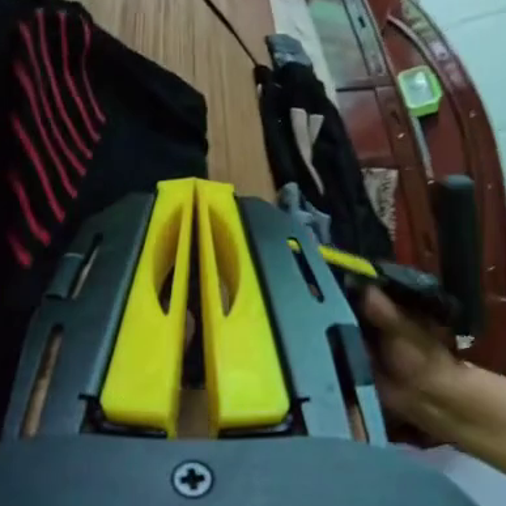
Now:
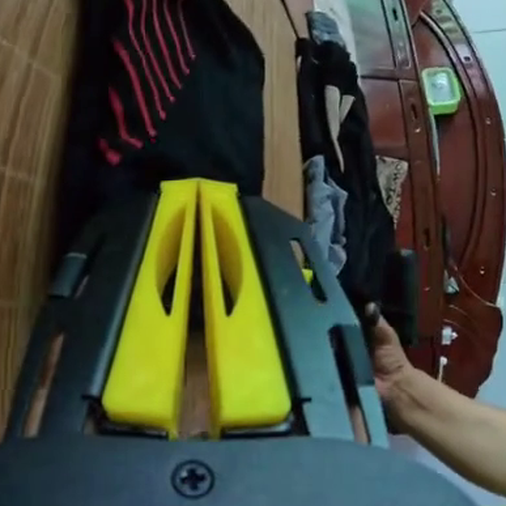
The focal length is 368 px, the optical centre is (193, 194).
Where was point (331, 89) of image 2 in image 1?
[297, 112]
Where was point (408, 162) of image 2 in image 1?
[397, 170]
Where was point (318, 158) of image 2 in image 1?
[291, 186]
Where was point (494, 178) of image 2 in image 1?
[488, 171]
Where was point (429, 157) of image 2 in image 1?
[418, 161]
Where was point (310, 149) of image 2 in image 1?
[282, 177]
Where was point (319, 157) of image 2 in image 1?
[292, 184]
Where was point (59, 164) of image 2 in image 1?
out of view
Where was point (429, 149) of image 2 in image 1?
[416, 153]
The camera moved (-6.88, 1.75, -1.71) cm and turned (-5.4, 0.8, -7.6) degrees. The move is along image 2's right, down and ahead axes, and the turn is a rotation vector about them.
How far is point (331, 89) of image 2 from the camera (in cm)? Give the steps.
Same point in image 1: (297, 112)
Lens distortion: too large to triangulate
Depth ≈ 79.4 cm
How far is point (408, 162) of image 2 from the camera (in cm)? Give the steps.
Same point in image 1: (397, 170)
Lens distortion: too large to triangulate
Depth ≈ 122.9 cm
